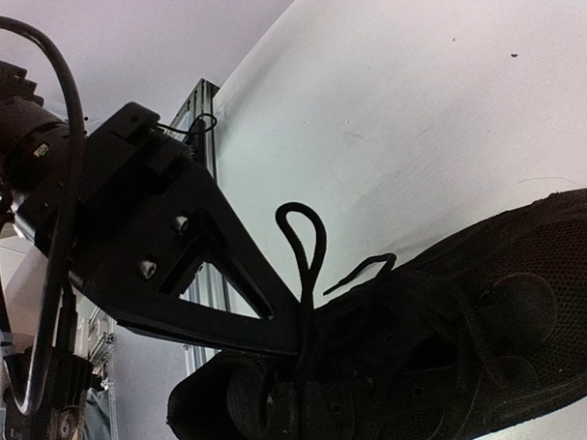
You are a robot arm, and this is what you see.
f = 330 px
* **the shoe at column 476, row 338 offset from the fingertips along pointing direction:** 0.9 centimeters
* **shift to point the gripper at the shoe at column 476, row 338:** 5.6 centimeters to the right, 1.0 centimeters up
